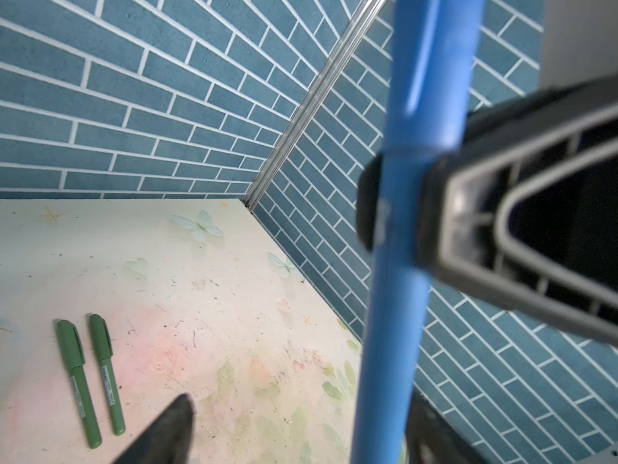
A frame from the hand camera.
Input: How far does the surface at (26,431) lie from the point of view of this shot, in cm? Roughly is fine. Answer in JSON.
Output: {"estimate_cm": 21}
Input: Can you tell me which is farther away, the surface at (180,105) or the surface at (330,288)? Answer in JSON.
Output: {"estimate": "surface at (330,288)"}
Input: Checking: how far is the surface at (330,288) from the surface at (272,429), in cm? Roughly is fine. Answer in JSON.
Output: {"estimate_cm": 44}
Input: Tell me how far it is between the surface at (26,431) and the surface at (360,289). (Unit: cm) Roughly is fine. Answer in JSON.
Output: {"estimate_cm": 66}
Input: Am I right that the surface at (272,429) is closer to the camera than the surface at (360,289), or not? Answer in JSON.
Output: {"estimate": true}
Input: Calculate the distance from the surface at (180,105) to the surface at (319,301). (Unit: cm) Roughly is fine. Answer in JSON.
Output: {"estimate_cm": 51}
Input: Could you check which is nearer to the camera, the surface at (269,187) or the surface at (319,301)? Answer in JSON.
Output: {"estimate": "surface at (319,301)"}
